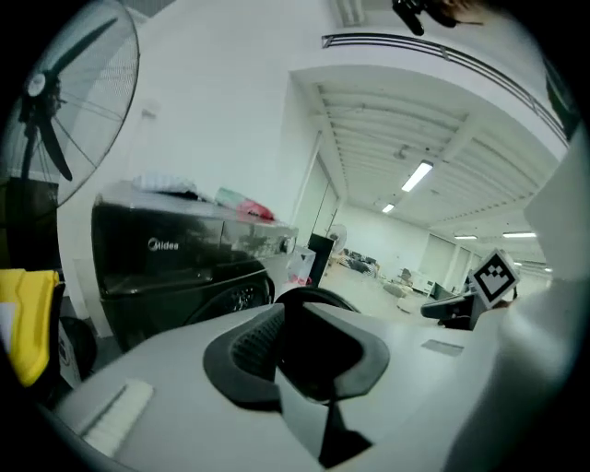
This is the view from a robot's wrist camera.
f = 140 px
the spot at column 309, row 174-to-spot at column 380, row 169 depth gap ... 0.52 m
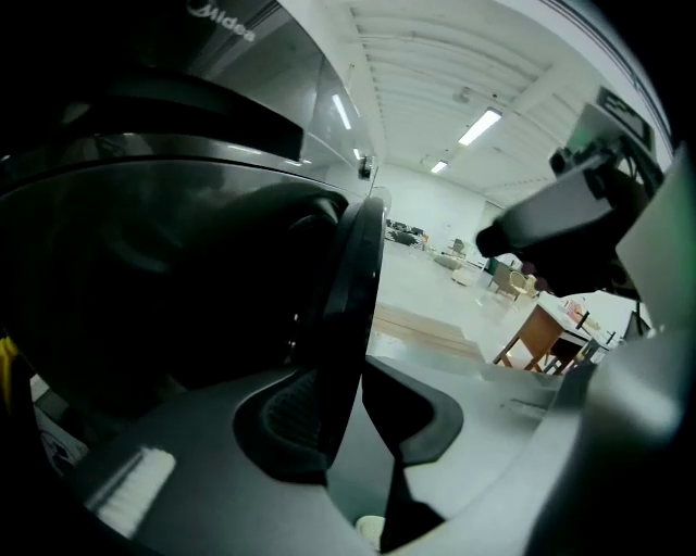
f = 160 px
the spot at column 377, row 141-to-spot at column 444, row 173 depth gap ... 0.61 m
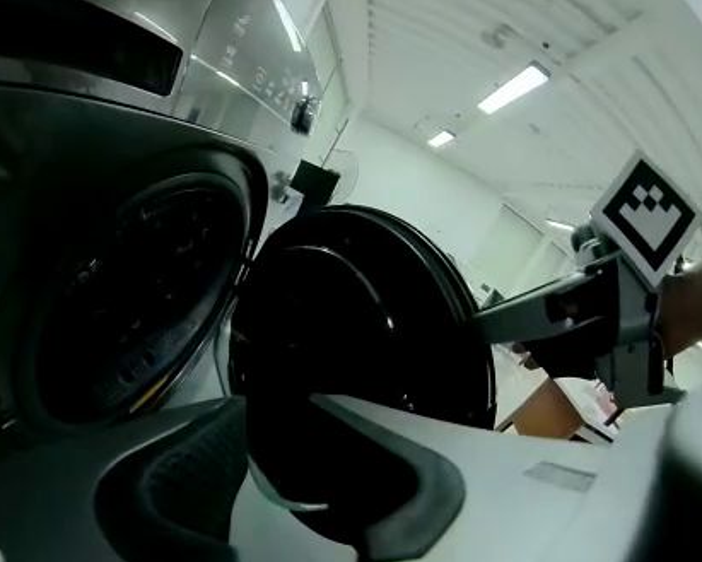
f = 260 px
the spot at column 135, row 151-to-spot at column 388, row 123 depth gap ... 4.58 m
